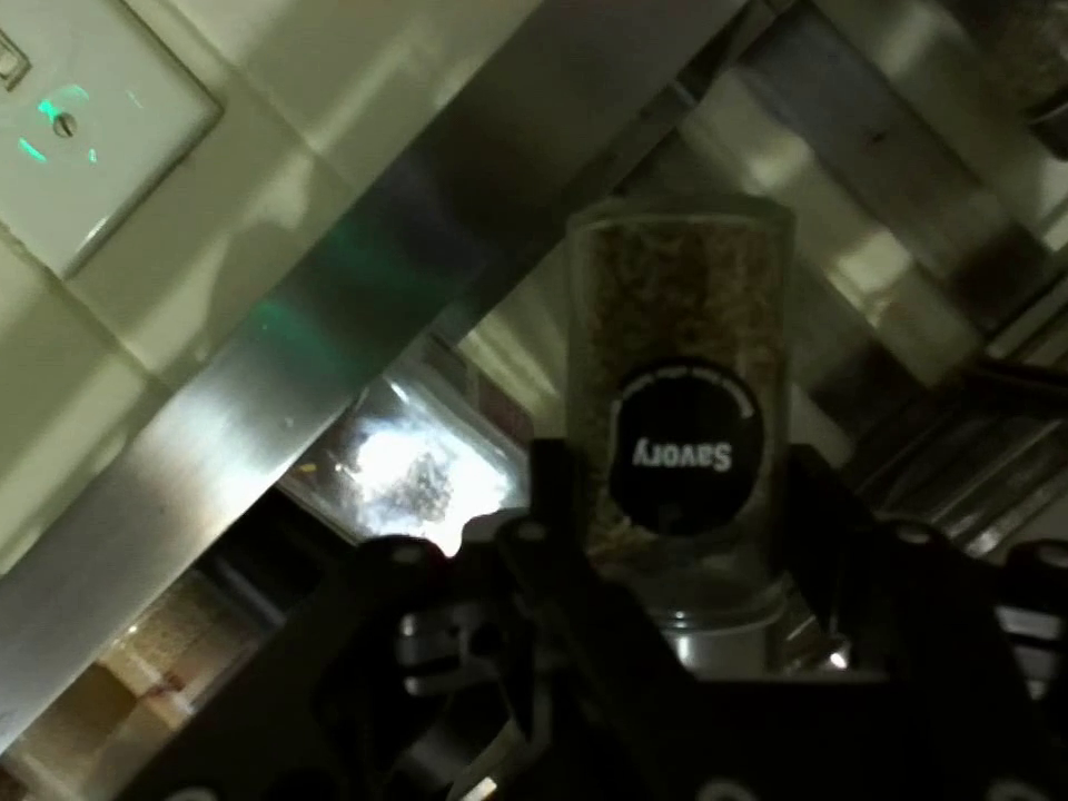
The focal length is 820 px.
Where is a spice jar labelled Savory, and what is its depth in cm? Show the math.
Pixel: (676, 382)
Edges: (679, 198), (679, 625)
Apparent size = 625 - 198 = 427 px
Real size ≈ 7.4 cm
Depth = focal length × real size / apparent size = 820 × 7.4 / 427 = 14.2 cm
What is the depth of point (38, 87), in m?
0.230
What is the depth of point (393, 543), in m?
0.118
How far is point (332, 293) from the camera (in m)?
0.148
